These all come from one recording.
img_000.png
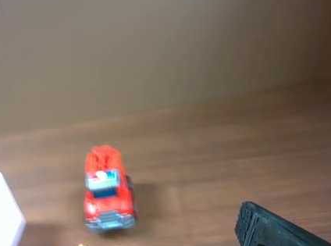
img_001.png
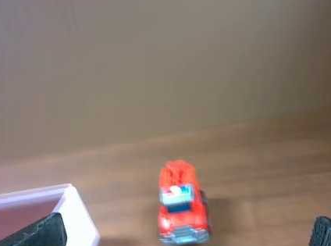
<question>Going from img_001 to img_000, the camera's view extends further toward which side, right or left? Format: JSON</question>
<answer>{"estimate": "right"}</answer>
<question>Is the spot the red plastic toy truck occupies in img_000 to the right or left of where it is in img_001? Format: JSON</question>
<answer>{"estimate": "left"}</answer>
